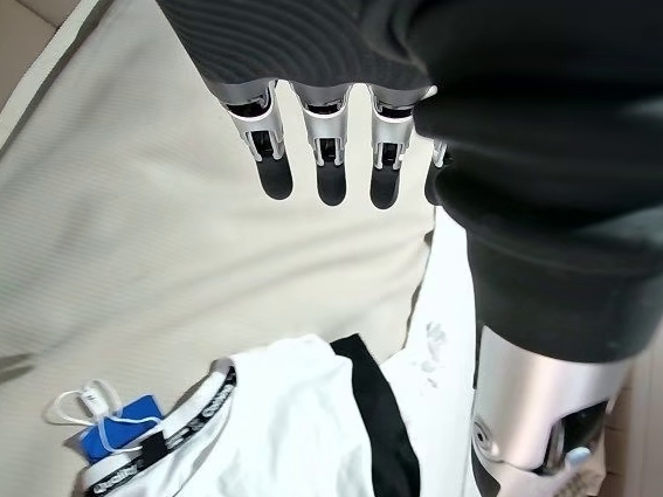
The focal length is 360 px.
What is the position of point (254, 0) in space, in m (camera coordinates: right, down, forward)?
(-0.013, -0.043, 0.069)

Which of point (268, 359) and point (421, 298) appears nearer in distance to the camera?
point (268, 359)

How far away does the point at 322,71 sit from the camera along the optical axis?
0.079 m

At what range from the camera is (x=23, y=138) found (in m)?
0.359

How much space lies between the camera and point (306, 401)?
36.4 centimetres

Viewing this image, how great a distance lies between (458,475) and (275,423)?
2.001ft

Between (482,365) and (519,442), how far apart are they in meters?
0.021

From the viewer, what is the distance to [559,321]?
0.229ft

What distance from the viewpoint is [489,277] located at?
0.250ft

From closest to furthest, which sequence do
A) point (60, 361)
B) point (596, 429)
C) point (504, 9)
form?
point (504, 9) → point (596, 429) → point (60, 361)

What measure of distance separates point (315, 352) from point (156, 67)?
1.019 feet

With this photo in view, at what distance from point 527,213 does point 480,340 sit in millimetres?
45

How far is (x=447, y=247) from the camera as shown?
0.618 metres

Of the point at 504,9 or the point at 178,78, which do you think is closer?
the point at 504,9

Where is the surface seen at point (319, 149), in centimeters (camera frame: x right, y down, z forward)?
(-0.4, -4.2, 16.1)

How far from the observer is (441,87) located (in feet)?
0.201

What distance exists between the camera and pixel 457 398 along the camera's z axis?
698 millimetres
